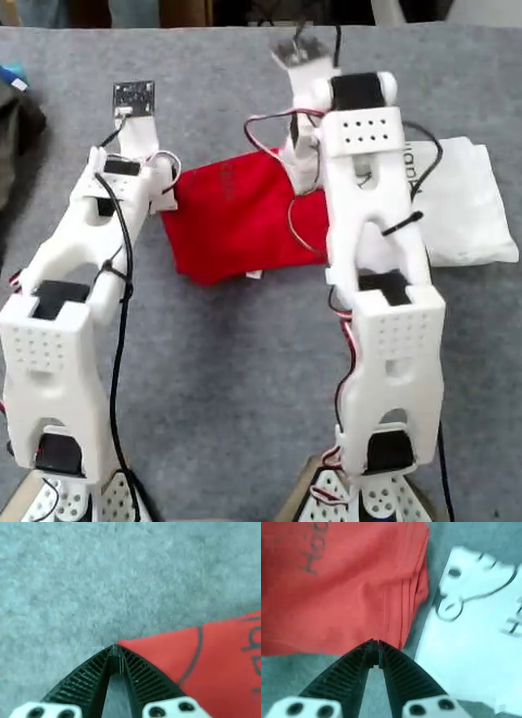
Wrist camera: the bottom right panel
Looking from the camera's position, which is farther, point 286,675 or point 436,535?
point 286,675

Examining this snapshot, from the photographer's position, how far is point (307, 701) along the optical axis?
7.6cm

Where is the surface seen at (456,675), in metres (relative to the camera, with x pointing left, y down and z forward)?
(-0.069, 0.059, 0.193)

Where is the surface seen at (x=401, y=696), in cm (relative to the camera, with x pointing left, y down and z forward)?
(-0.5, 3.6, 8.5)

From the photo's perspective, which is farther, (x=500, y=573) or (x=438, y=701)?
(x=500, y=573)

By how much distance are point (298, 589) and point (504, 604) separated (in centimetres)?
19.2

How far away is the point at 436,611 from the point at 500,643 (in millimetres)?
72

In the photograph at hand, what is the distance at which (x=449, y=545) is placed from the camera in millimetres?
173

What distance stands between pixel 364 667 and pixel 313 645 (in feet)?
0.344

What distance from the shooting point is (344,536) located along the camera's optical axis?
16.2cm

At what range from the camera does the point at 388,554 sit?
6.55 inches

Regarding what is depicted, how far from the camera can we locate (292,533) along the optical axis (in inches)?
6.41

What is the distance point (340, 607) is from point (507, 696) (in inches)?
7.90

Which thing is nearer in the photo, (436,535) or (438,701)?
(438,701)

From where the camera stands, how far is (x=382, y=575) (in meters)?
0.171

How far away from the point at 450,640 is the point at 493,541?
3.93 inches

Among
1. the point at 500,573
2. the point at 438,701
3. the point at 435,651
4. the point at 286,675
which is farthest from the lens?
the point at 286,675

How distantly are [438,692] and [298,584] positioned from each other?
154 millimetres

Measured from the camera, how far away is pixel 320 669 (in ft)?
0.721

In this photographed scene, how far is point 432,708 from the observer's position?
7.5 centimetres

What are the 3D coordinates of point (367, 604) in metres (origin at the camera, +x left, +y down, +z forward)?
(0.021, -0.012, 0.175)

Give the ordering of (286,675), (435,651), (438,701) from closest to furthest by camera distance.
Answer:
(438,701), (435,651), (286,675)

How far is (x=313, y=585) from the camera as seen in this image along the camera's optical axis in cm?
17.5
